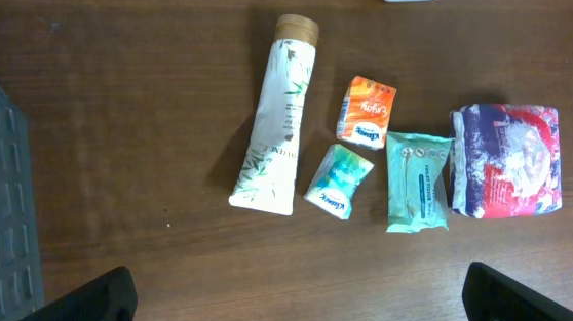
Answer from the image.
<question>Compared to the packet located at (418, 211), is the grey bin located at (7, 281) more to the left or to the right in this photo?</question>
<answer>Left.</answer>
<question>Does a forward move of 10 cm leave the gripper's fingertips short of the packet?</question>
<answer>Yes.</answer>
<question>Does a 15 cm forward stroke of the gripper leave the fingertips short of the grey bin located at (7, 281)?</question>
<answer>No.</answer>
